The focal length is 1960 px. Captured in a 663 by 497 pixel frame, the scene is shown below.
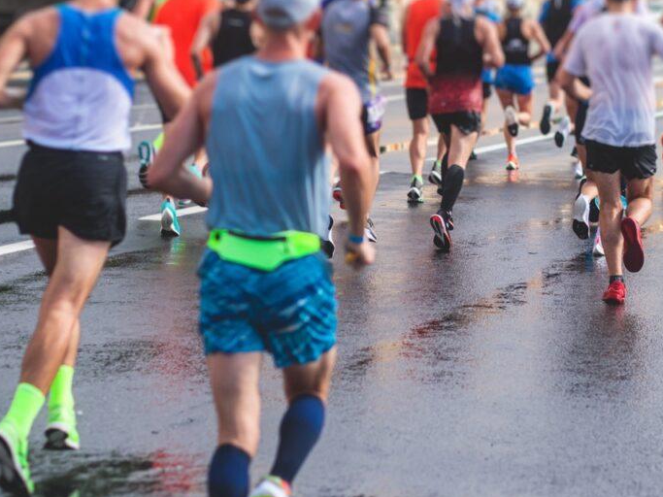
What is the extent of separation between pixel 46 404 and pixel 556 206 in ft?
26.3

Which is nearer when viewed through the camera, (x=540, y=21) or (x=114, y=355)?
(x=114, y=355)

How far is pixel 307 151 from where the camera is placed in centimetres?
540

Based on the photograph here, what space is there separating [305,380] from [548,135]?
17.3 metres

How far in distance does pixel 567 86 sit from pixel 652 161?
627 mm

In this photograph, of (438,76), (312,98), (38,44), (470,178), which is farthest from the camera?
(470,178)

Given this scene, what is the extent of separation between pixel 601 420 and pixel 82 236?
2232 millimetres

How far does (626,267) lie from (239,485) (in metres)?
5.80

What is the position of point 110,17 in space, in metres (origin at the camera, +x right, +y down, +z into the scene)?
(-0.72, -0.76, 6.44)

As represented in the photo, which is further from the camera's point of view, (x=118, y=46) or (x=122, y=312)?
(x=122, y=312)

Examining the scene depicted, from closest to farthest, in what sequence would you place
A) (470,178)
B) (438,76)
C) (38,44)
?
(38,44) → (438,76) → (470,178)

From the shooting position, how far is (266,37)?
5492 mm

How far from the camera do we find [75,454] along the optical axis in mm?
6964

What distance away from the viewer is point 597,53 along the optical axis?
1031 cm

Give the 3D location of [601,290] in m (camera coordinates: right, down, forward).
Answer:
(1.51, 0.24, 10.98)

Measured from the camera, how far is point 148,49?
21.3 ft

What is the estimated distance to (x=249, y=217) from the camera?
5.41 meters

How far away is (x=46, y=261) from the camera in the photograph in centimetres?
695

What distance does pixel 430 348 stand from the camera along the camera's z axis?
30.2 ft

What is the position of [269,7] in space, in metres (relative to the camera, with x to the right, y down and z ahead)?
(-0.17, -0.66, 5.37)

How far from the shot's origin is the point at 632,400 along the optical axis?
8031mm

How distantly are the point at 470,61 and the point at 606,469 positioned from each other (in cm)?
664

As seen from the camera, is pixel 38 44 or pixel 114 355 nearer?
pixel 38 44
